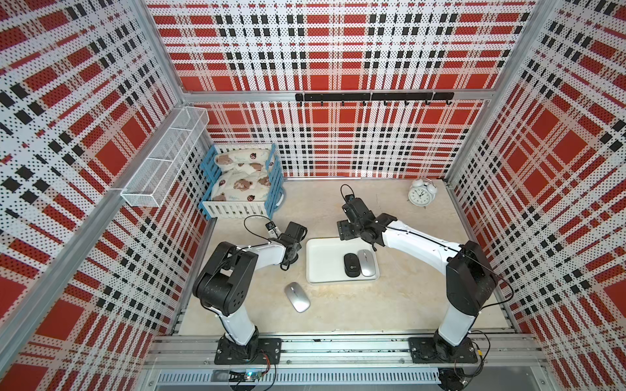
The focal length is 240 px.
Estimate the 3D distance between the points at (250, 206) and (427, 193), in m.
0.769
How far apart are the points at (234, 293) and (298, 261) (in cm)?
48.6
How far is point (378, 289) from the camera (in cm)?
87.9
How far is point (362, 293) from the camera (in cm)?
87.1
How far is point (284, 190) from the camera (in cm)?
118.9
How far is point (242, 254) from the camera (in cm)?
53.5
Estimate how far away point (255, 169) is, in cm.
115.3
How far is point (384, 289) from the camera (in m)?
0.885
